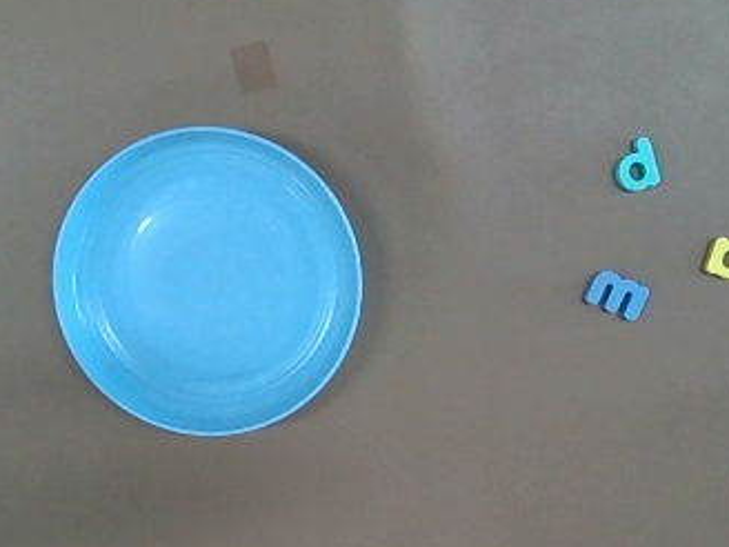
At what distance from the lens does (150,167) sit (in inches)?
21.56

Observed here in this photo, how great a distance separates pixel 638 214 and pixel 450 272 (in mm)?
127

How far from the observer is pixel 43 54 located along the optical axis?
0.554 m

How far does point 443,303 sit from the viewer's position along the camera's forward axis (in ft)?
1.870

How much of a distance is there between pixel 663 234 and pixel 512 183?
10.4cm

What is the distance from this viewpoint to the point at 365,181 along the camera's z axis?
56.2 cm

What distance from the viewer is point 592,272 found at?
567 millimetres

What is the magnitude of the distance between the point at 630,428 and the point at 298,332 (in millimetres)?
230

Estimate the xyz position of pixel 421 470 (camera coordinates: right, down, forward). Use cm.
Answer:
(3.8, 13.3, 58.2)

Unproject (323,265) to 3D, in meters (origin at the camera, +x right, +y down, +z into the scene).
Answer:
(-0.027, -0.005, 0.558)

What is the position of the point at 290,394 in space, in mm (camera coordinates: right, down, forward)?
(-49, 79, 560)

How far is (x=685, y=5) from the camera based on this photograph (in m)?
0.549

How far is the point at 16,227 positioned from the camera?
566 mm

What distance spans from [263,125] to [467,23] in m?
0.145

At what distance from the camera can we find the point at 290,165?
54.3cm

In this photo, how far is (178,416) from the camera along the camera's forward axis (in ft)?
1.847

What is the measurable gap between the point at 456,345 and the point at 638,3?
0.806ft

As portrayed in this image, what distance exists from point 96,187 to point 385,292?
19.7cm
